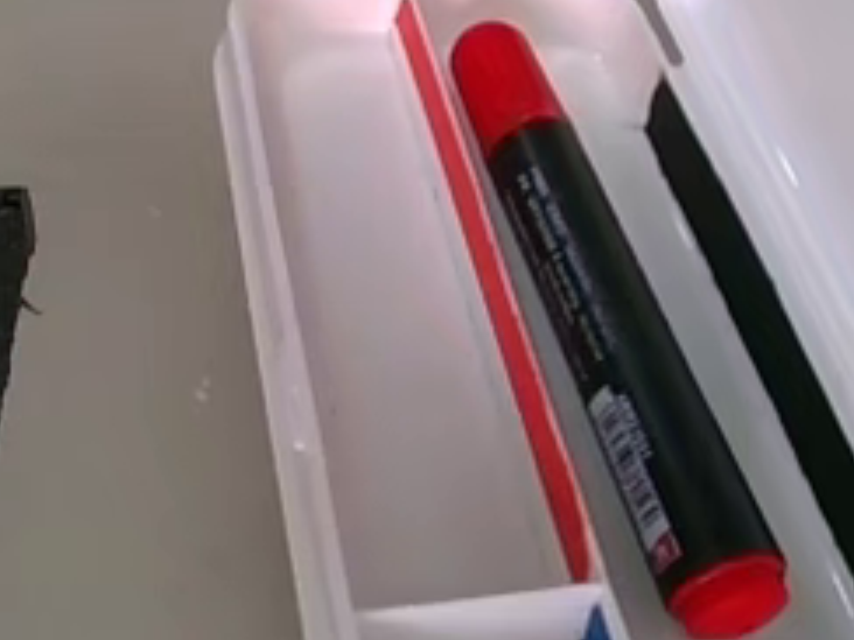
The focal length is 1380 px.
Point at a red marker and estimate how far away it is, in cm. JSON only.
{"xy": [712, 557], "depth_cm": 19.4}
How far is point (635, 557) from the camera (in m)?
0.21
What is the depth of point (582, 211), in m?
0.24
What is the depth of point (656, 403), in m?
0.21
